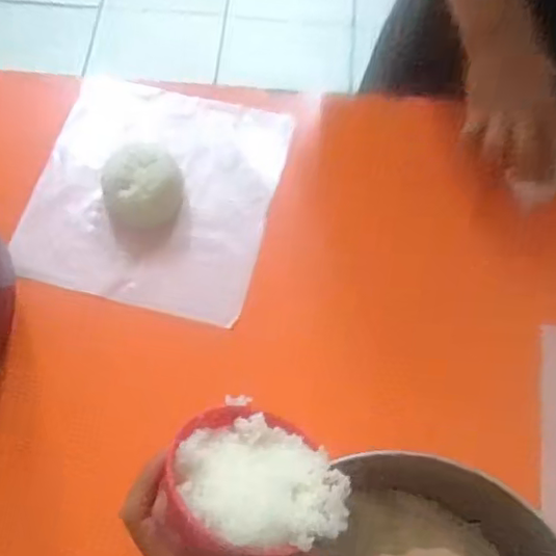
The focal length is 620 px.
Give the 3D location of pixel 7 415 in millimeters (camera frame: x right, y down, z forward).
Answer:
(-247, 124, 528)

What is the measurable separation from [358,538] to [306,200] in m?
0.36

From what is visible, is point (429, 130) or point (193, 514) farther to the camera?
point (429, 130)

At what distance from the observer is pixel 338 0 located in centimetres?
213.3

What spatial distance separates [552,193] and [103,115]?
47.1 cm

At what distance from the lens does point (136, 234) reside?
617 mm

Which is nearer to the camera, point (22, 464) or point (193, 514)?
point (193, 514)

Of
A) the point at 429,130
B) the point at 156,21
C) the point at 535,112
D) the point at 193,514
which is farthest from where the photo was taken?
the point at 156,21

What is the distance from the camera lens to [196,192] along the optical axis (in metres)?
0.67

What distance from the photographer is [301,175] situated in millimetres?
693

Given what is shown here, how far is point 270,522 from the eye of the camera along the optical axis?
0.29 m

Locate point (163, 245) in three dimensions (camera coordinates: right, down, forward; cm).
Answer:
(-11.6, -3.1, 62.5)

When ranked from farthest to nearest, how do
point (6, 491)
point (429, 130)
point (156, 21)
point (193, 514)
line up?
point (156, 21), point (429, 130), point (6, 491), point (193, 514)

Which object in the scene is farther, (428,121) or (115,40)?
(115,40)

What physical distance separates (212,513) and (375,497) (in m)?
0.22

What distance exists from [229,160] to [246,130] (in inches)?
1.84

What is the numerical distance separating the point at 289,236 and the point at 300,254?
0.073 feet

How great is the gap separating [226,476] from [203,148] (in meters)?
0.47

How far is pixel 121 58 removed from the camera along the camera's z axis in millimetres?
1872

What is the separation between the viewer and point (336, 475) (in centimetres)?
32.3

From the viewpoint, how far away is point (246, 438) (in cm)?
33.6

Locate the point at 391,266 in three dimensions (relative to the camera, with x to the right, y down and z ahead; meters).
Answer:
(0.114, -0.008, 0.664)

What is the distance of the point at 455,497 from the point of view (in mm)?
454
